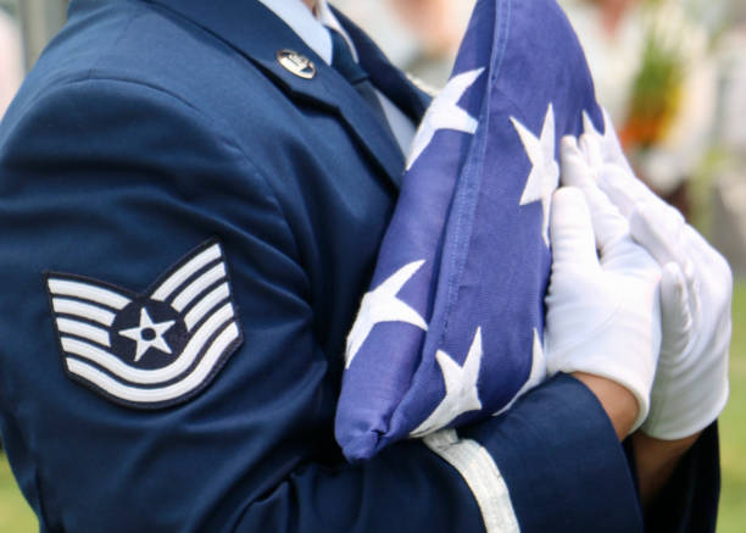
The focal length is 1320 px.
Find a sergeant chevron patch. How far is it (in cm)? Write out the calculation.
Position in the image: (148, 332)
Edge pixels: (60, 346), (235, 315)
Size in pixels = √((235 − 60)² + (346 − 315)²) = 178 px
True size ≈ 8.4 cm
Distance from the camera = focal length × true size ÷ size in pixels = 1320 × 8.4 ÷ 178 = 62.3 cm
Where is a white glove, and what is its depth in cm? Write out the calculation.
Position in the image: (680, 298)
Edge pixels: (607, 117), (710, 422)
Size in pixels = √((710 − 607)² + (422 − 117)²) = 322 px
True size ≈ 18.9 cm
Distance from the camera = focal length × true size ÷ size in pixels = 1320 × 18.9 ÷ 322 = 77.5 cm
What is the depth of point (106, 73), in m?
0.627
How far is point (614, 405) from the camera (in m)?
0.705
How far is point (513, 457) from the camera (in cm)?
66.5
